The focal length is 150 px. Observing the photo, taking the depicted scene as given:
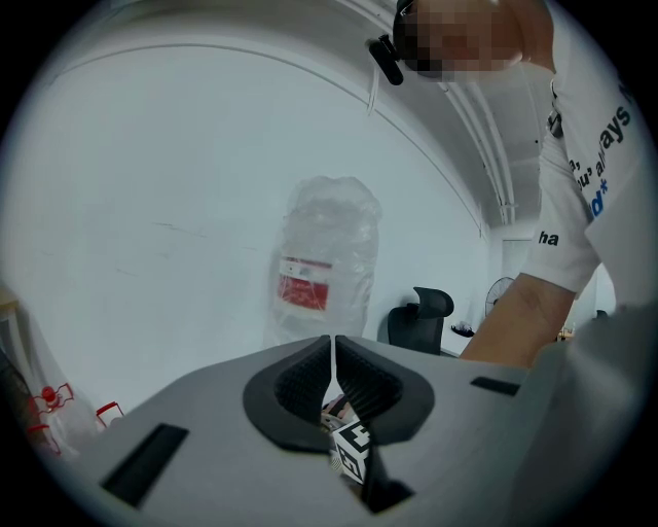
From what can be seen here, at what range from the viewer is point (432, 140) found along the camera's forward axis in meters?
1.007

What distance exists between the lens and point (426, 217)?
88.2 centimetres

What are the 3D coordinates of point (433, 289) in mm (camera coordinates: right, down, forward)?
(566, 153, 748)

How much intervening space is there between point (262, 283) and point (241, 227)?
0.179 m

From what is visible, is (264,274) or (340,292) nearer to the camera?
(340,292)

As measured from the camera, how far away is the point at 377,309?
68.6 cm

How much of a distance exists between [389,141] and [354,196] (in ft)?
2.468

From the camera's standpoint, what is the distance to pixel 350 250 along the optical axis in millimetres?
295

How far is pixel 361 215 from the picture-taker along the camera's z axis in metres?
0.299

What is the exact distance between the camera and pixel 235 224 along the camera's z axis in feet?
1.340

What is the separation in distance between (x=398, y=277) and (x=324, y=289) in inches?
23.13

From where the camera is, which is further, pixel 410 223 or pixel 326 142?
pixel 410 223

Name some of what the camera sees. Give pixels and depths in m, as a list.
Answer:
- bottle (323, 257): 0.290 m

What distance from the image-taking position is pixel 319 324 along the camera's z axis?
11.40 inches

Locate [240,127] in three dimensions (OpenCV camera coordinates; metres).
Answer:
(-0.303, -0.458, 0.385)

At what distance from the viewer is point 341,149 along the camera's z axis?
1.886ft

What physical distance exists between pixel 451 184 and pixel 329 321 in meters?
1.667
